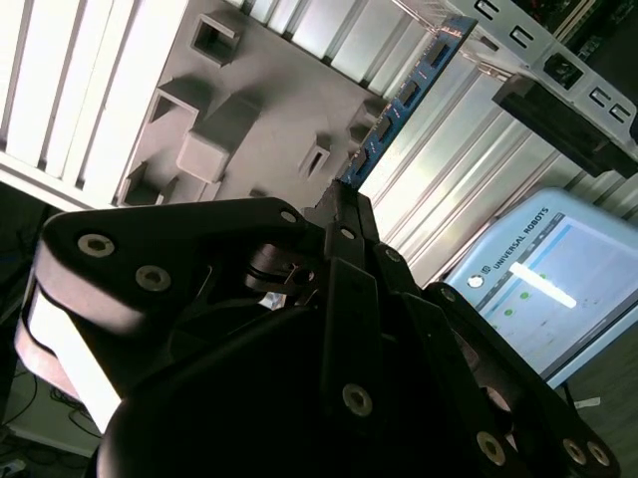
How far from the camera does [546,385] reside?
100 millimetres

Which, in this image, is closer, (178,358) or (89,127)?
(178,358)

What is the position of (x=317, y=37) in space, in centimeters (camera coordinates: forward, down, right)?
(33.7, -17.1, 0.0)

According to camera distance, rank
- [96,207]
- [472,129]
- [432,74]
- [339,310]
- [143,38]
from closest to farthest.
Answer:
[339,310], [432,74], [143,38], [472,129], [96,207]

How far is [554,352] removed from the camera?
489 mm

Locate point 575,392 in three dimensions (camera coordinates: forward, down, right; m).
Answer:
(1.798, 0.721, 1.188)

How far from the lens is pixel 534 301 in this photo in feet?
1.463

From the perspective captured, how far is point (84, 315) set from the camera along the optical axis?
0.070m

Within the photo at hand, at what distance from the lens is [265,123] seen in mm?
373

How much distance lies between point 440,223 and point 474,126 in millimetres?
107

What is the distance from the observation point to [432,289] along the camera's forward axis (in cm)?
12.3

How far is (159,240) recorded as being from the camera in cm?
8.1

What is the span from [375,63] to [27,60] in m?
0.314

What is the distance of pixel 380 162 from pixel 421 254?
0.403 feet

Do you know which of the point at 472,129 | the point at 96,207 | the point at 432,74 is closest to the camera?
the point at 432,74

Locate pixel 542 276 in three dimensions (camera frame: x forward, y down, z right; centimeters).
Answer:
(42.6, 4.3, 24.5)

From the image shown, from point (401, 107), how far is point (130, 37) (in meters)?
0.292

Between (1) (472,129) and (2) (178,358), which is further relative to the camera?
(1) (472,129)

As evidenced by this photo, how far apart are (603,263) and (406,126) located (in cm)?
26.3

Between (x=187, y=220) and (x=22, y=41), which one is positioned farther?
(x=22, y=41)

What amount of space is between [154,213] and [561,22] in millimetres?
350

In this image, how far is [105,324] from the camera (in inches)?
2.71

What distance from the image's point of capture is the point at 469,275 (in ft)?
1.380
